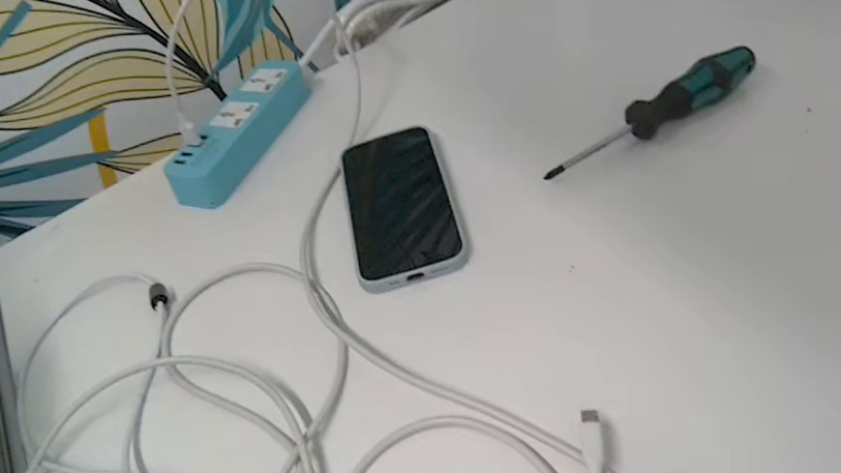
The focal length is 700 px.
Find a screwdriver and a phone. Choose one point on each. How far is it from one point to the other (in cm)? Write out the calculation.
Screwdriver: at (718, 70), depth ≈ 47.8 cm
Phone: at (408, 234), depth ≈ 46.8 cm
Gap in the image plane ≈ 23.8 cm
Depth gap = 47.8 - 46.8 = 1.0 cm
Distance = sqrt(gap in the image plane^2 + depth gap^2) = sqrt(23.8^2 + 1.0^2) = 23.8 cm
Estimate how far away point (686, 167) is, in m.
0.46
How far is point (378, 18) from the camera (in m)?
0.70
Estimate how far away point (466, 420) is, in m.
0.37
